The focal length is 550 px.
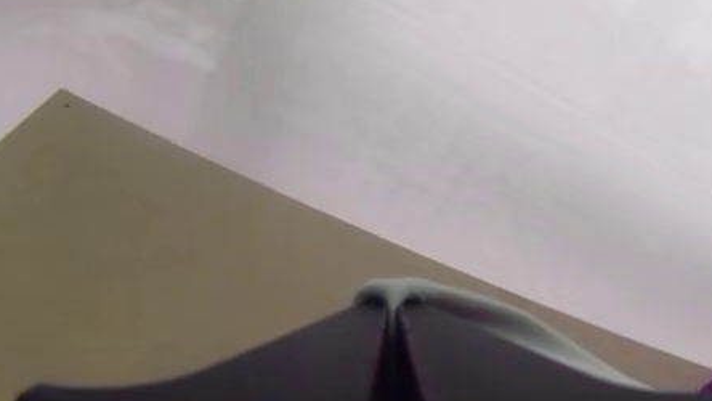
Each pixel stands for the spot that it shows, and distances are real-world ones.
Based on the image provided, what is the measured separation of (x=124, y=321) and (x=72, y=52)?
17.75 inches

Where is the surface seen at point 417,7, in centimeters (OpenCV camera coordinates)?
(7.1, -22.7, 62.0)

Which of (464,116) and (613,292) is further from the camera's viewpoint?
(613,292)

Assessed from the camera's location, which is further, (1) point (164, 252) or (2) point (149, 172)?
(2) point (149, 172)

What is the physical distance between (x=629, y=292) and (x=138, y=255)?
2.452ft

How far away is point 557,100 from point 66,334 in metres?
0.61

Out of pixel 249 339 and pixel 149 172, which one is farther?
pixel 149 172

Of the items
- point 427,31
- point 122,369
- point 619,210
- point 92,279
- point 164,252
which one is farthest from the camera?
point 619,210

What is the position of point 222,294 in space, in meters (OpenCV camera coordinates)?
(-0.116, 0.082, 0.467)

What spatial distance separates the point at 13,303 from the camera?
1.154 ft

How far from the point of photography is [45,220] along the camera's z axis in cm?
42.6

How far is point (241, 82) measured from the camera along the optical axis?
682 mm

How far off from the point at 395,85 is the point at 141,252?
0.37 meters

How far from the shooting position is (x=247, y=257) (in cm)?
51.8

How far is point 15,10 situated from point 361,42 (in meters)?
0.49

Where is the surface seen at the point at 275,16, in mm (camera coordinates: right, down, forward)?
(-99, -219, 636)

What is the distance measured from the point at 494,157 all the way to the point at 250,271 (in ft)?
1.22

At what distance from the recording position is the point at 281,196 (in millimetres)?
614

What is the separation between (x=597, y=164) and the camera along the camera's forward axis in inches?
28.03

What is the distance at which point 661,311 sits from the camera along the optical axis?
0.85 m

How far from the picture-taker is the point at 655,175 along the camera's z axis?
715 millimetres

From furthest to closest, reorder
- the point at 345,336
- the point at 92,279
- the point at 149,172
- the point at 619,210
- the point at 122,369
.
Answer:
the point at 619,210 > the point at 149,172 > the point at 92,279 > the point at 122,369 > the point at 345,336

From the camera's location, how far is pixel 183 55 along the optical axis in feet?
2.18
